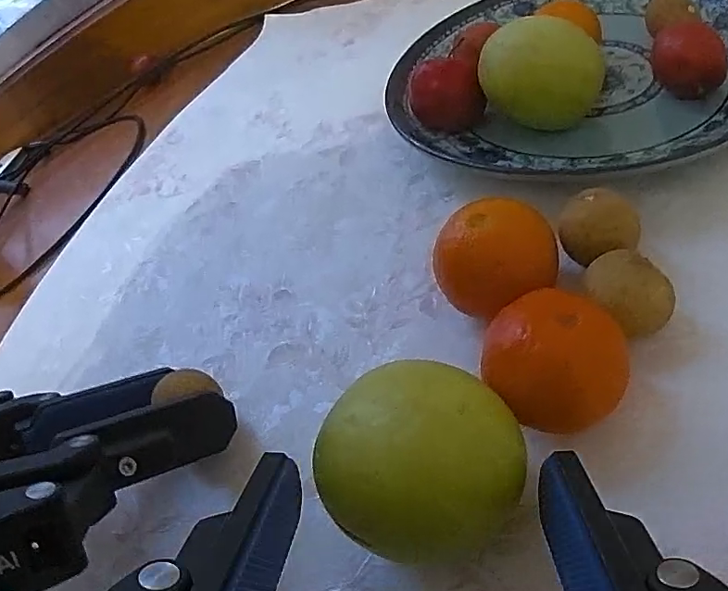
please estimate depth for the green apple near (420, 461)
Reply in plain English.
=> The green apple near (420, 461) has a depth from the camera of 102 millimeters.
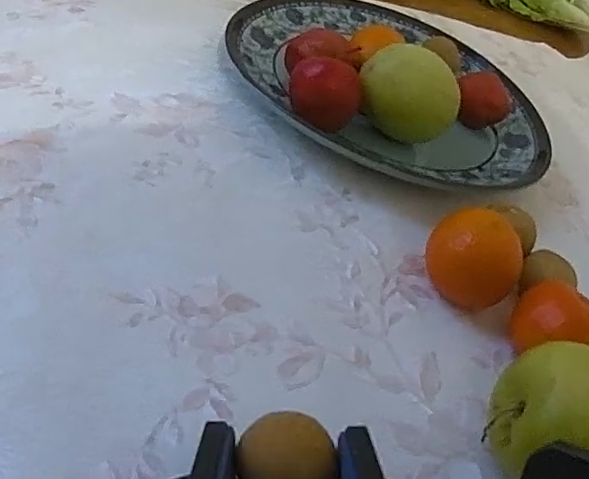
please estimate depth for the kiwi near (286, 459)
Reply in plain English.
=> The kiwi near (286, 459) has a depth from the camera of 106 millimeters.
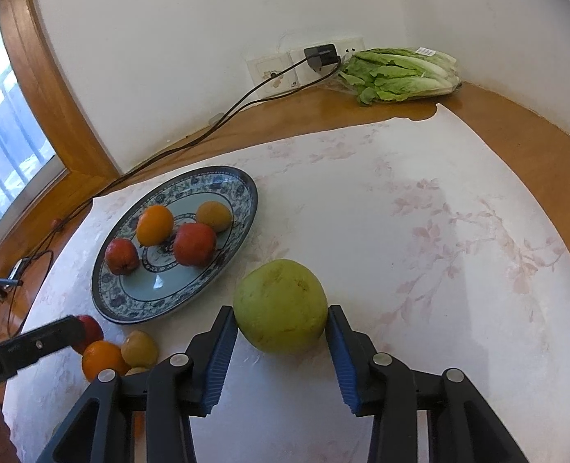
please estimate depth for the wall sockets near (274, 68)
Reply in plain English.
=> The wall sockets near (274, 68) has a depth from the camera of 434 millimeters.
